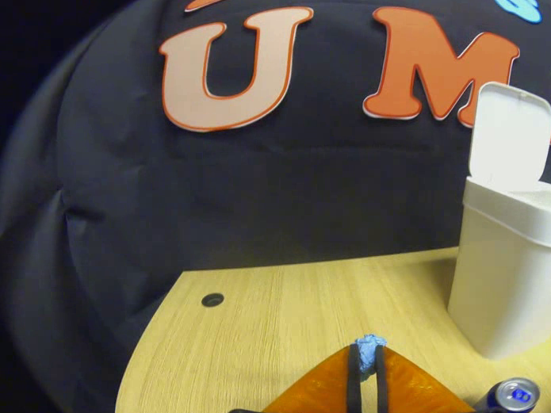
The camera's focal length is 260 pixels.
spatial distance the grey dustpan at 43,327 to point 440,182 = Not in view.
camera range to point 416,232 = 54.6 centimeters.
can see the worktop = Yes.
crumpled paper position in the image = 369,344
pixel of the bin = 526,266
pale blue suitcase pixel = Not in frame.
